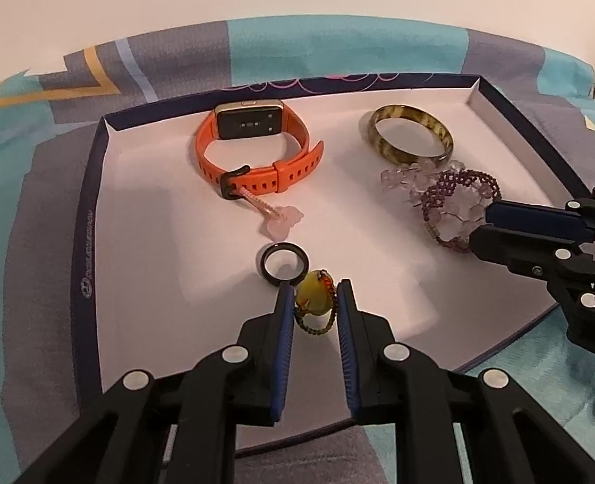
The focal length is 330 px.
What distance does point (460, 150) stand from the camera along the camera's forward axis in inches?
8.25

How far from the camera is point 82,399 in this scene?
0.281 feet

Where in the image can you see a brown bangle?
(410, 133)

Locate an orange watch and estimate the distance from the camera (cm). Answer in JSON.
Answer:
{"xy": [256, 152], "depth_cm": 19.1}

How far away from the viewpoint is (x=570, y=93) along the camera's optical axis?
0.361m

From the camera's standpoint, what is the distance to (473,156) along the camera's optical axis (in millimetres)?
207

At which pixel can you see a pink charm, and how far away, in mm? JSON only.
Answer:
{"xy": [280, 227], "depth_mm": 156}

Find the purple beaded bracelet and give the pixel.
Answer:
[456,197]

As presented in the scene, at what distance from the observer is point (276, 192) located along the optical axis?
17.5cm

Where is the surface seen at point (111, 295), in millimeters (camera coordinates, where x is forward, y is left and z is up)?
(135, 87, -27)

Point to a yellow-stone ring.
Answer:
(312, 290)

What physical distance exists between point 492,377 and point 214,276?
0.120 metres

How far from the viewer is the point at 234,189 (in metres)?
0.164

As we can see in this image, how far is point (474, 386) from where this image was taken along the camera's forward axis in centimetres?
7.0

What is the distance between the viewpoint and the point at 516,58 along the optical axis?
0.979 feet

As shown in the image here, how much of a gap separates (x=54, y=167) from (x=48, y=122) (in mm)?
87

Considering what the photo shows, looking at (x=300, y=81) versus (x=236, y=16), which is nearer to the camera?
(x=300, y=81)

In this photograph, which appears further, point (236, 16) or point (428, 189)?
point (236, 16)

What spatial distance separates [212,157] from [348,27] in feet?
0.579

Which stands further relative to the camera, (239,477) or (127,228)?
(127,228)

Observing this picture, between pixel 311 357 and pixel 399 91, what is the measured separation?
196 millimetres

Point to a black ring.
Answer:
(283, 264)

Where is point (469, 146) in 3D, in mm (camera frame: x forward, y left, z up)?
(213, -129, 69)
